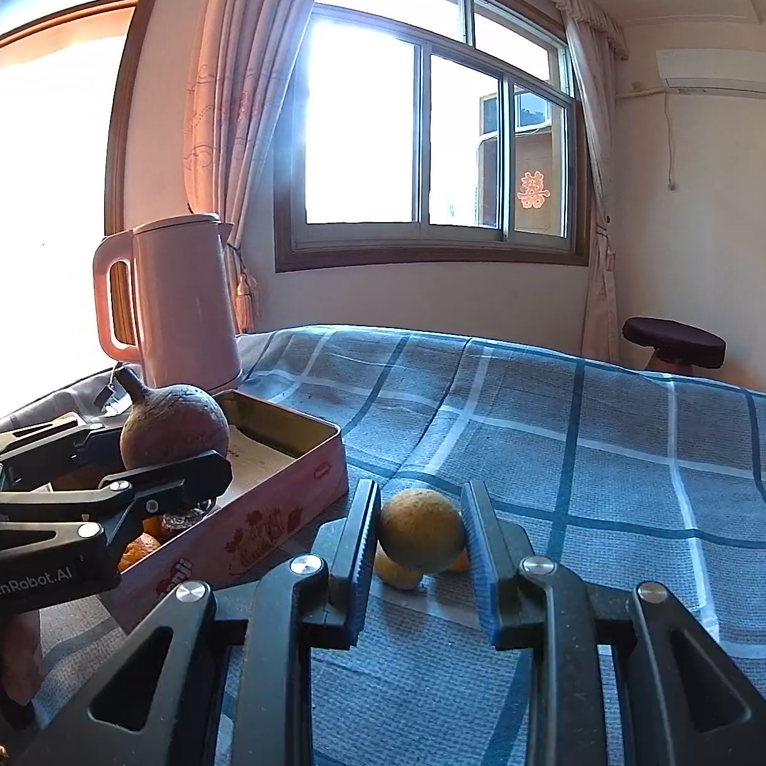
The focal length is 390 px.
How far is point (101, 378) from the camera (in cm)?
41.4
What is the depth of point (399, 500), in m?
0.108
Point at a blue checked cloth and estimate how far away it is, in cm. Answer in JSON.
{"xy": [630, 475], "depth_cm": 28.9}
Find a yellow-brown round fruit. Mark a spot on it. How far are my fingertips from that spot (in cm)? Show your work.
Where the fingertips would meet: at (420, 497), depth: about 12.9 cm
Yellow-brown round fruit: at (421, 532), depth: about 10.1 cm
Forward = object depth - fingertip depth = 10.1 - 12.9 = -2.8 cm
Right of the fingertips: about 0.0 cm
Down from the fingertips: about 0.2 cm
Straight-line distance = sqrt(forward^2 + right^2 + down^2) = sqrt((-2.8)^2 + 0.0^2 + 0.2^2) = 2.8 cm
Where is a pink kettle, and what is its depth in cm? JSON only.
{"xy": [184, 329], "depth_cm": 39.3}
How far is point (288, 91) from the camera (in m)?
0.913
